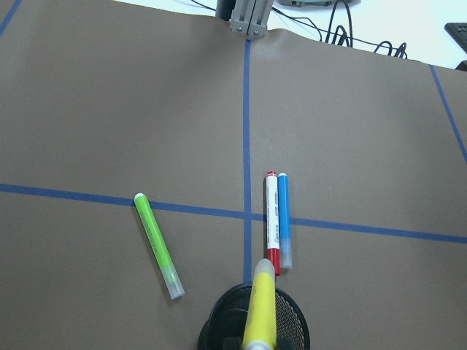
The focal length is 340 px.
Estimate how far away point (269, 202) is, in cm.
46.1
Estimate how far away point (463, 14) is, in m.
1.134
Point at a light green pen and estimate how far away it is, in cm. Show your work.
Location: (155, 236)
Endpoints: (138, 193), (178, 296)
Apparent span = √((178 − 138)² + (296 − 193)²) = 110 px
True span ≈ 13.5 cm
Distance = focal length × true span ÷ apparent span = 340 × 13.5 ÷ 110 = 41.7 cm
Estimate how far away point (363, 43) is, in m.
0.918
